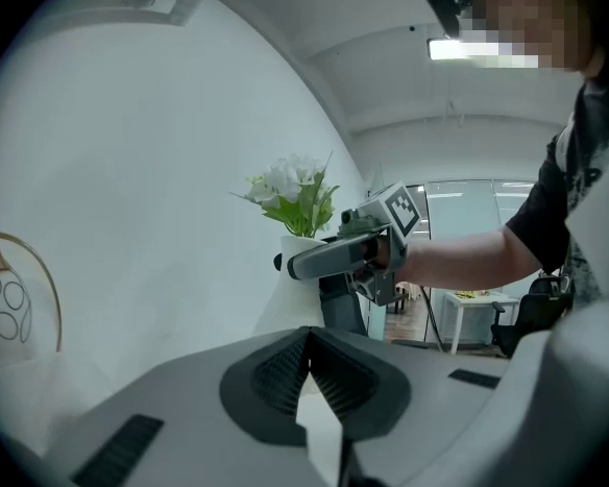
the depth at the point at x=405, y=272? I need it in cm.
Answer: Estimated at 24.7 cm.
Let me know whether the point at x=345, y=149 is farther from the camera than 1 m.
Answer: yes
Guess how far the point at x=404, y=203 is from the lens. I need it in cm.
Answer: Roughly 17.8 cm.
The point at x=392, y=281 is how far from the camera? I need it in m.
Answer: It's about 0.191 m away.
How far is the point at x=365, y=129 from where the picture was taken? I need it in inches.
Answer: 91.0 in from the camera.
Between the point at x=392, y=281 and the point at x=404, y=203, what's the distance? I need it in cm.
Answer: It comes to 10.2 cm.
